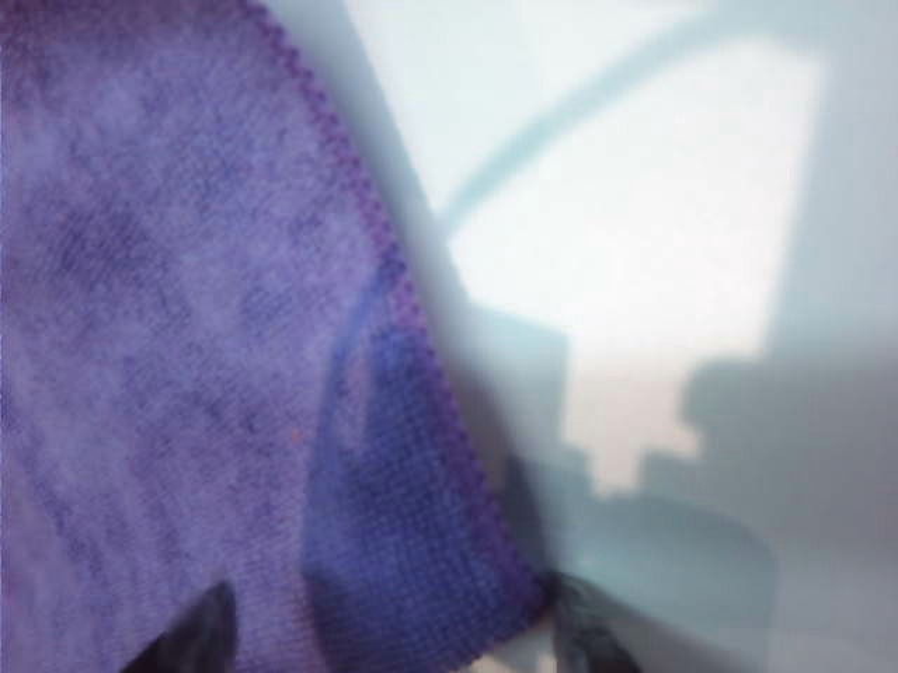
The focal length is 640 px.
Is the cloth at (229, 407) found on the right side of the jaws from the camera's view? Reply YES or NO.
NO.

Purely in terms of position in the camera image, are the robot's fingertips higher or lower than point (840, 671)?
Higher.

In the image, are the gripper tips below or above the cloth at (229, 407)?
Below.

